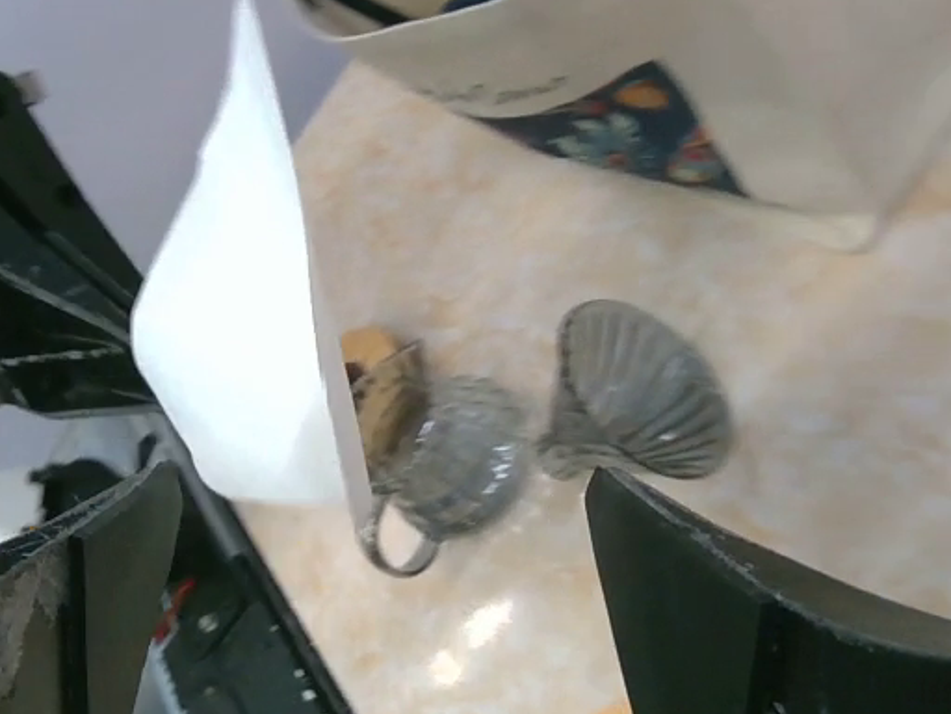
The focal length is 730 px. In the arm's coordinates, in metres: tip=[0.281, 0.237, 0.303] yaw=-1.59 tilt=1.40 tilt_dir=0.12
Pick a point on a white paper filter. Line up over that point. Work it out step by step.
White paper filter: pixel (234, 335)
Spot straight below the gripper: (749, 643)
Gap right in the image ≈ -0.041 m
Gap up in the image ≈ 0.044 m
Image right, in the arm's axes = (cos(yaw), sin(yaw)) = (cos(-1.59), sin(-1.59)) = (-0.019, -1.000)
Image up, in the arm's axes = (-sin(yaw), cos(yaw)) = (1.000, -0.019)
Move = gap right × image right + gap up × image up = -0.041 × (-0.019, -1.000) + 0.044 × (1.000, -0.019) = (0.045, 0.040) m
Goal = tip + move = (0.281, 0.237) + (0.045, 0.040) = (0.326, 0.277) m
Distance to move = √(0.045² + 0.040²) = 0.060 m
Lined up before moving (within 0.02 m)? 0.060 ≥ 0.02, so no
